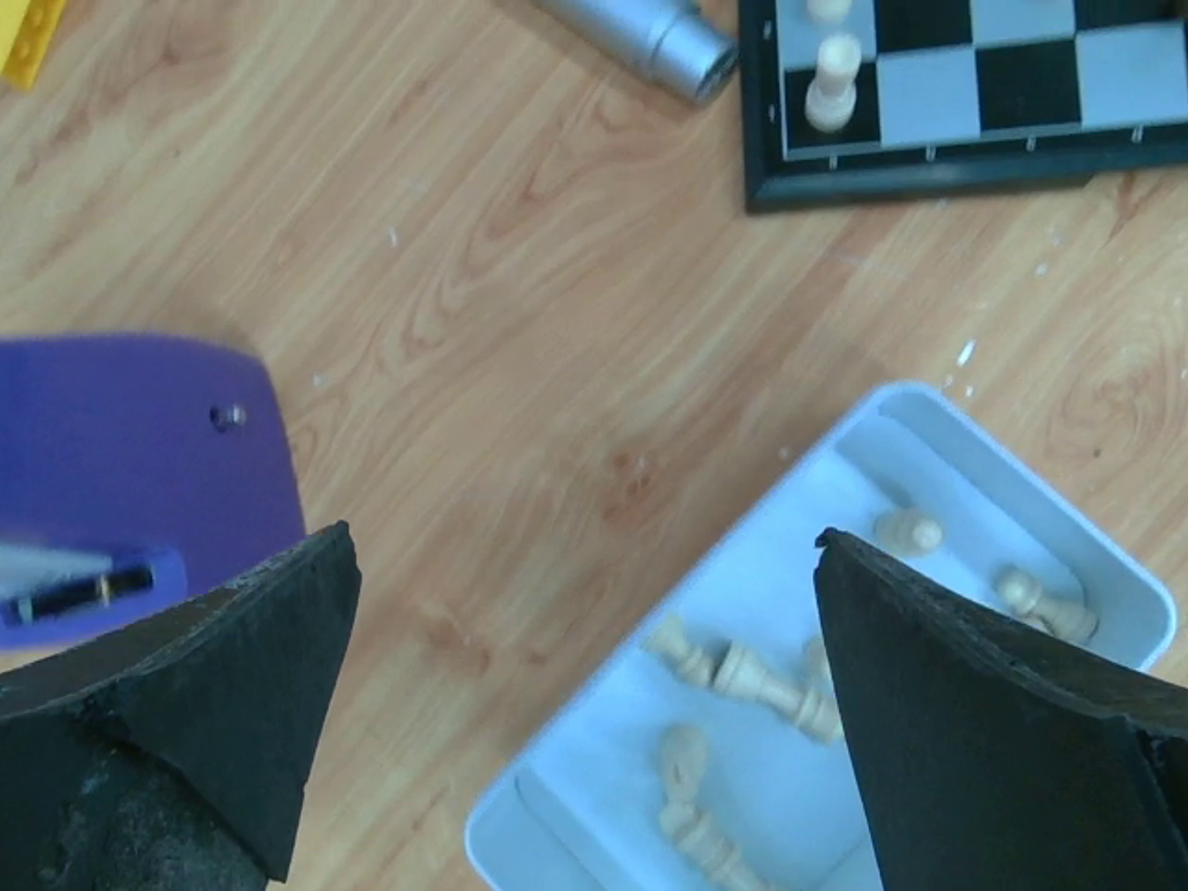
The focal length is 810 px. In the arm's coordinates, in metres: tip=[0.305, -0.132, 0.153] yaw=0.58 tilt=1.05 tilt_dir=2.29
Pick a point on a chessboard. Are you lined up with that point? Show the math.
Chessboard: pixel (1020, 91)
Going straight down, the gripper lands at: (678, 557)
Error right in the picture: about 0.117 m
Error up in the picture: about 0.154 m
Picture right, in the arm's axes = (cos(yaw), sin(yaw)) = (cos(0.58), sin(0.58)) = (0.836, 0.548)
Picture up, in the arm's axes = (-sin(yaw), cos(yaw)) = (-0.548, 0.836)
Move = error right * picture right + error up * picture up = 0.117 * (0.836, 0.548) + 0.154 * (-0.548, 0.836) = (0.013, 0.193) m
Goal = tip + move = (0.305, -0.132) + (0.013, 0.193) = (0.318, 0.061) m
Length of the move = sqrt(0.013^2 + 0.193^2) = 0.193 m
Lined up (within 0.02 m)? 0.193 >= 0.02, so no
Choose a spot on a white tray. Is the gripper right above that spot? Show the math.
White tray: pixel (559, 834)
Going straight down, the gripper lands at: (678, 557)
Error right in the picture: about -0.042 m
Error up in the picture: about -0.098 m
Picture right, in the arm's axes = (cos(yaw), sin(yaw)) = (cos(0.58), sin(0.58)) = (0.836, 0.548)
Picture up, in the arm's axes = (-sin(yaw), cos(yaw)) = (-0.548, 0.836)
Move = error right * picture right + error up * picture up = -0.042 * (0.836, 0.548) + (-0.098) * (-0.548, 0.836) = (0.019, -0.105) m
Goal = tip + move = (0.305, -0.132) + (0.019, -0.105) = (0.324, -0.237) m
Length of the move = sqrt(0.019^2 + (-0.105)^2) = 0.107 m
Lined up (within 0.02 m)? 0.107 >= 0.02, so no
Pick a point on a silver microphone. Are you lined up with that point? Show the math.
Silver microphone: pixel (652, 36)
Going straight down, the gripper lands at: (678, 557)
Error right in the picture: about -0.006 m
Error up in the picture: about 0.184 m
Picture right, in the arm's axes = (cos(yaw), sin(yaw)) = (cos(0.58), sin(0.58)) = (0.836, 0.548)
Picture up, in the arm's axes = (-sin(yaw), cos(yaw)) = (-0.548, 0.836)
Move = error right * picture right + error up * picture up = -0.006 * (0.836, 0.548) + 0.184 * (-0.548, 0.836) = (-0.106, 0.151) m
Goal = tip + move = (0.305, -0.132) + (-0.106, 0.151) = (0.199, 0.019) m
Length of the move = sqrt((-0.106)^2 + 0.151^2) = 0.184 m
Lined up (within 0.02 m)? 0.184 >= 0.02, so no
